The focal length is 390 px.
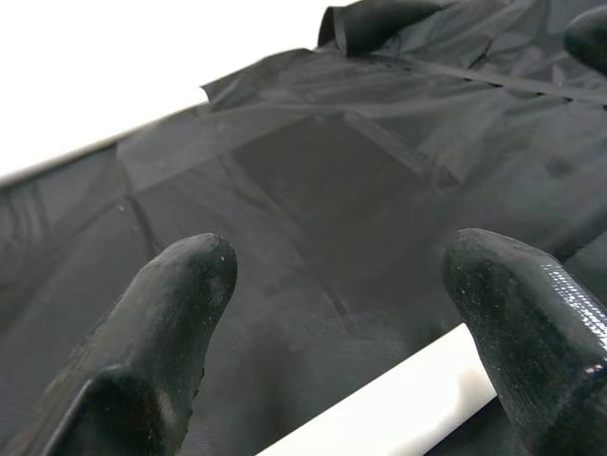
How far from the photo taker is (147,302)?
0.065 m

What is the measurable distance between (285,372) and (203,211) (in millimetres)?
159

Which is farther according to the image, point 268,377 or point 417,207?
point 417,207

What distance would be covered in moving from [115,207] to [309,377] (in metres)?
0.249

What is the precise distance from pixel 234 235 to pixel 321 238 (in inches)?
2.45

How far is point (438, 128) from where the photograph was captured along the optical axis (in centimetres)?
31.6

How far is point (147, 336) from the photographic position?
6.0cm

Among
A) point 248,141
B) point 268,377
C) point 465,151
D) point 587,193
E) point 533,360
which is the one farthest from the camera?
point 248,141

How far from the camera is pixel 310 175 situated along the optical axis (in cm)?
30.1

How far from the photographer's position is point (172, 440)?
67 millimetres

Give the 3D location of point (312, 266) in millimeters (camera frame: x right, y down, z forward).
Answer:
(3, 23, 219)

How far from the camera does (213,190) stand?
0.312 meters

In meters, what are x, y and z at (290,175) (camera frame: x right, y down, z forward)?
(-0.013, -0.040, 0.306)

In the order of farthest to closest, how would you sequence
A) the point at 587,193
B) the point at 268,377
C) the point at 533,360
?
the point at 587,193, the point at 268,377, the point at 533,360

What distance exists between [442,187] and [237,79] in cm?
34.9

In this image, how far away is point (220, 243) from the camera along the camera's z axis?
3.72 inches

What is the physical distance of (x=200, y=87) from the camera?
51.5cm

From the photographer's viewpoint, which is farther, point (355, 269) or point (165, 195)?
point (165, 195)

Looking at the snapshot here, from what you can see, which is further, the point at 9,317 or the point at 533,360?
the point at 9,317

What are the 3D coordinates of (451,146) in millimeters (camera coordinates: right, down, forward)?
(111, -60, 292)

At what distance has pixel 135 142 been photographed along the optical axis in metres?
0.443

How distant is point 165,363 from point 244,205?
227mm

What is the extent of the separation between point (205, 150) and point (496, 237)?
0.332m
